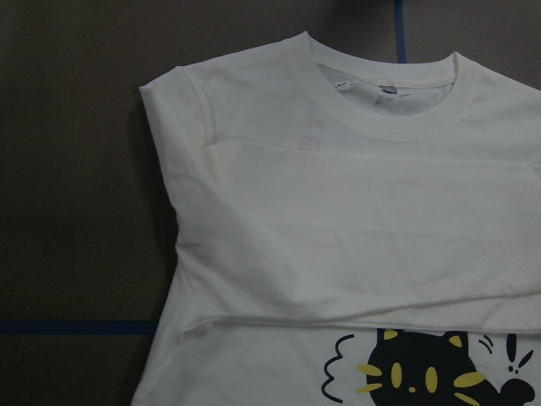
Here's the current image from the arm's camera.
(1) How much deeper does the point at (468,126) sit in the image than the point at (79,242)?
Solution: 0.102 m
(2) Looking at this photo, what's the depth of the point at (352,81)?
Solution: 0.385 m
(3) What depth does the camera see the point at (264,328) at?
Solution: 0.304 m
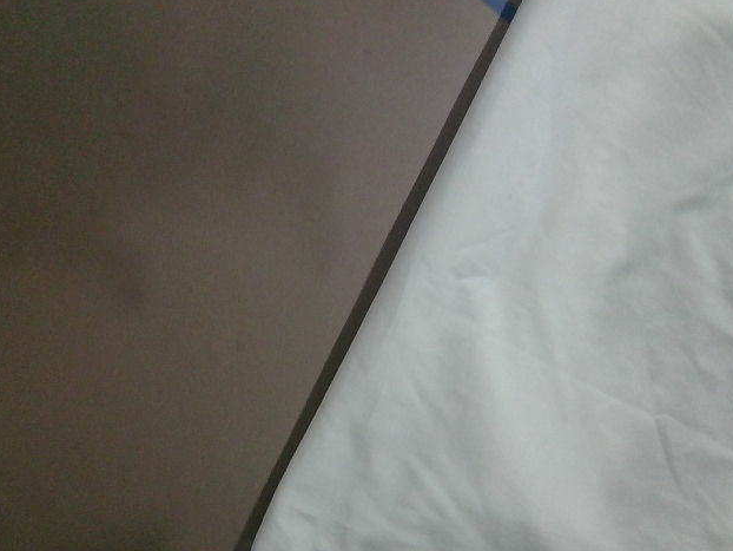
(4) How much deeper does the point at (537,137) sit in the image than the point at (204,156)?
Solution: 0.044 m
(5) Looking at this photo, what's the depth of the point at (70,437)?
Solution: 0.240 m
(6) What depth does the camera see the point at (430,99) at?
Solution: 0.281 m
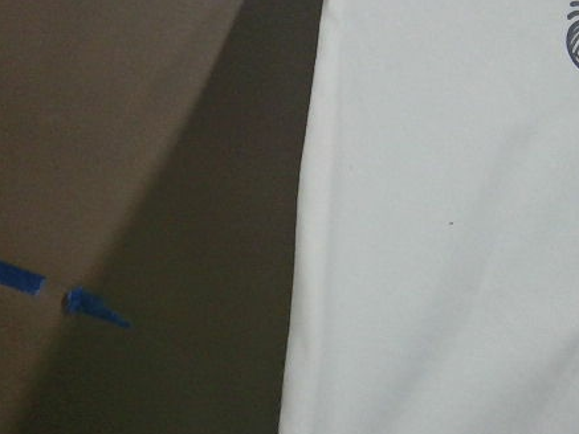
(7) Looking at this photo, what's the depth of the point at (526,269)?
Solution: 0.310 m
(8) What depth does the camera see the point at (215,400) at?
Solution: 0.300 m
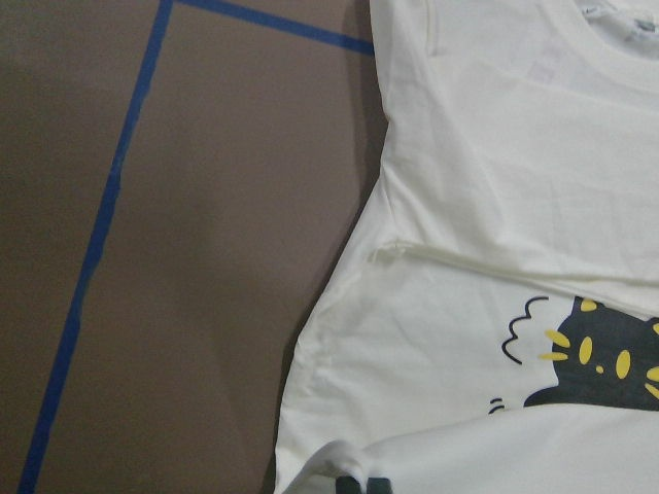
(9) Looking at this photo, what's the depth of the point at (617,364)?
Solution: 0.344 m
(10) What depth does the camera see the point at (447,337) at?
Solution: 0.336 m
